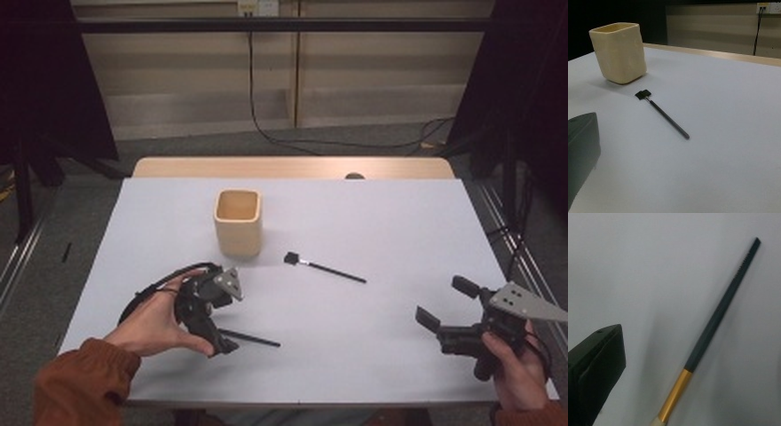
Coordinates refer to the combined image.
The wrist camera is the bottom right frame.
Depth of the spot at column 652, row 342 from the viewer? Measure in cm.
Its depth is about 13.8 centimetres.
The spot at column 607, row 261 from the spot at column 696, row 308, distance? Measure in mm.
About 74 millimetres.
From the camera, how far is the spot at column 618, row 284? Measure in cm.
About 14.4 centimetres from the camera.
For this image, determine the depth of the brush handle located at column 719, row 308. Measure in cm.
About 13.5 centimetres.
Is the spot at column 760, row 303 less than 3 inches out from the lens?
No.
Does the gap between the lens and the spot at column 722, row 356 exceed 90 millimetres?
Yes.
